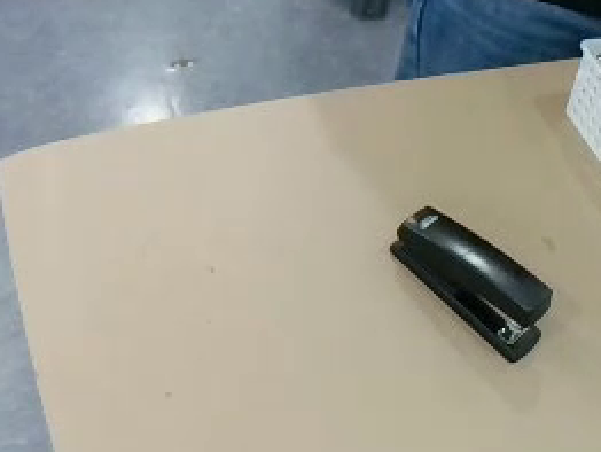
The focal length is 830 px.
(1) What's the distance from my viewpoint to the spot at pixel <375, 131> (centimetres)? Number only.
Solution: 65.1
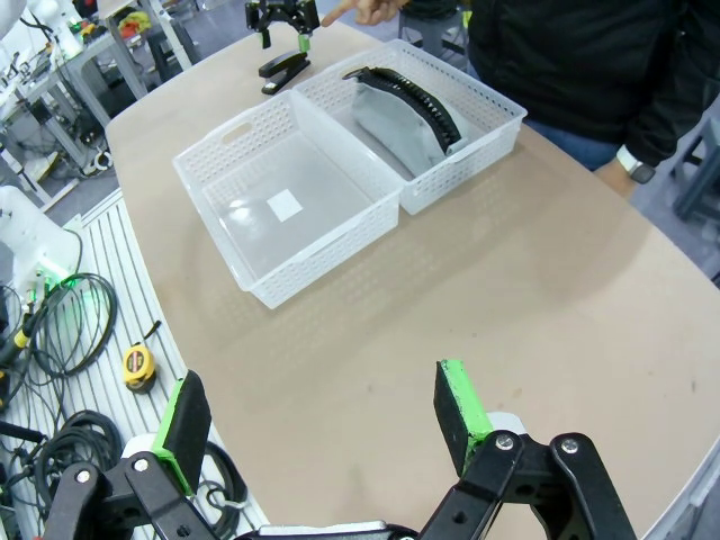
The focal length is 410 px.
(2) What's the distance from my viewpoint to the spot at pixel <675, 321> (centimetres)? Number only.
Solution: 35.7
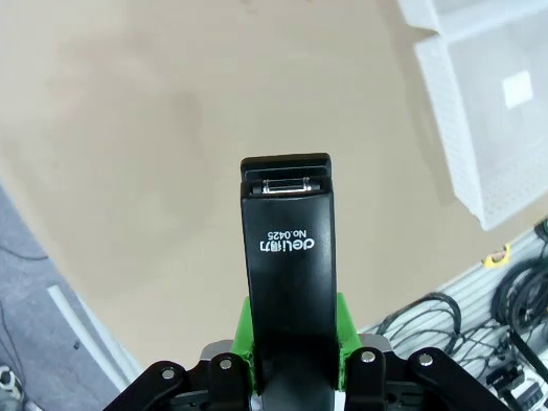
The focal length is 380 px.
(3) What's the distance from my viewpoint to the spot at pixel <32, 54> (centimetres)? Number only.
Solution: 30.1
